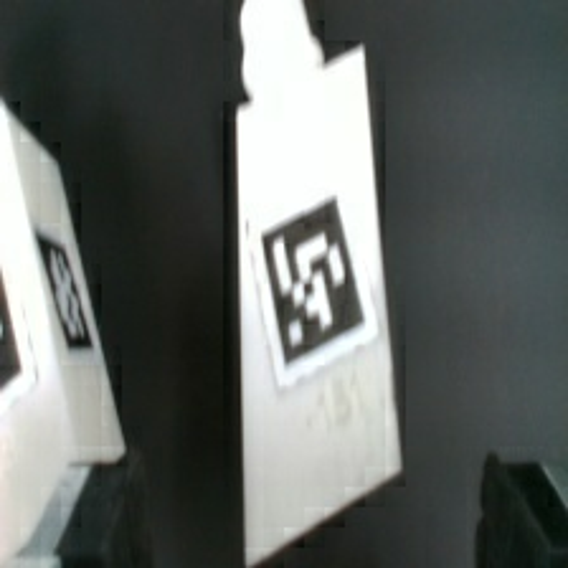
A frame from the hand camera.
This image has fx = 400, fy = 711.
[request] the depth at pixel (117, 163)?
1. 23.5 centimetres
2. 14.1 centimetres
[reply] 2
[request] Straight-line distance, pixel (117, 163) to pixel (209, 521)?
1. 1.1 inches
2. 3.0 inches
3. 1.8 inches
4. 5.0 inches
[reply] 2
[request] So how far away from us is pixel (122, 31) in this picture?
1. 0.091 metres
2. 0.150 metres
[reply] 2
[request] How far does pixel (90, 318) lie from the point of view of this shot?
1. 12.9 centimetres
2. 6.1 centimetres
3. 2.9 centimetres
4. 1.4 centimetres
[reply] 1
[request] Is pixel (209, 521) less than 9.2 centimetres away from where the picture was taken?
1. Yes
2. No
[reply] 2
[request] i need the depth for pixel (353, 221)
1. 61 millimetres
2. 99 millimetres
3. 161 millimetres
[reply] 2
